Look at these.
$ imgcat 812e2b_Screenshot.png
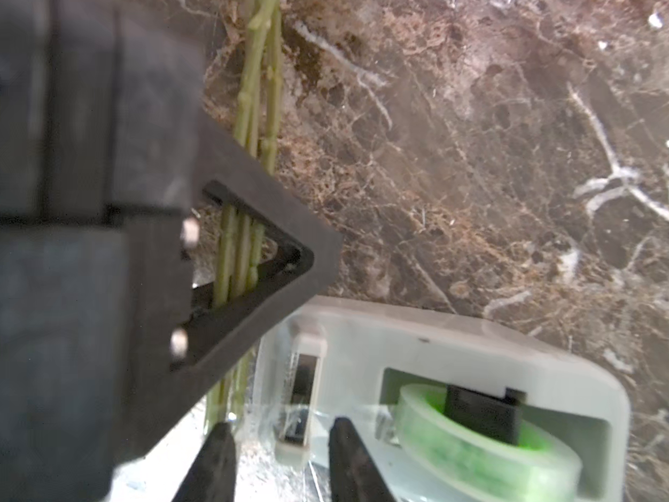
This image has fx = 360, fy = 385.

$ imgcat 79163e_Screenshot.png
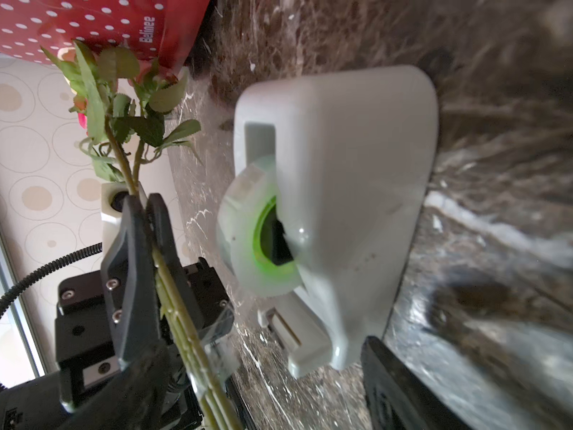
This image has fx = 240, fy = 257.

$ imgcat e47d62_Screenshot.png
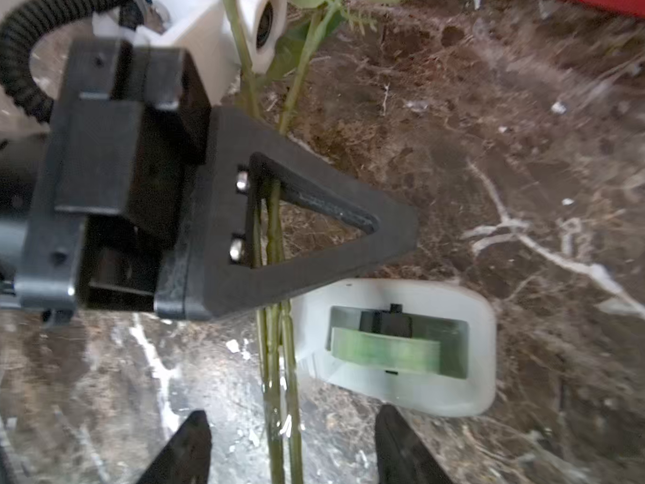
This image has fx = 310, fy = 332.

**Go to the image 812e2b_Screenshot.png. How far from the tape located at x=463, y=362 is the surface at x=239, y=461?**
96 mm

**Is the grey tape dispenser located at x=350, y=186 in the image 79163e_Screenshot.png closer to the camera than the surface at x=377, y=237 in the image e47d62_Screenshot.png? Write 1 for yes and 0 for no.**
1

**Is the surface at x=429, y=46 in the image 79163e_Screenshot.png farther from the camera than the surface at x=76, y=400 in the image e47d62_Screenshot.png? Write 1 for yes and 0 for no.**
0

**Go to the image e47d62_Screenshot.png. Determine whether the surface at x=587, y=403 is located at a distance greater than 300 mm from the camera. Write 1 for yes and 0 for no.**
0

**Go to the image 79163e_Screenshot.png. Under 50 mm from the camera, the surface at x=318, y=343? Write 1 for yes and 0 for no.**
0

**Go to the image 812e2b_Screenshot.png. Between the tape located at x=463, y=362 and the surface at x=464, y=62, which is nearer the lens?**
The tape located at x=463, y=362

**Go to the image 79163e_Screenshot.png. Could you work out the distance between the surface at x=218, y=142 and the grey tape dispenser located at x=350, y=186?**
224 mm

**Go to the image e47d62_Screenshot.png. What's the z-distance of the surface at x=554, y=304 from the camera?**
181 mm

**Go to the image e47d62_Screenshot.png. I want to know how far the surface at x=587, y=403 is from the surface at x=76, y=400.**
345 mm

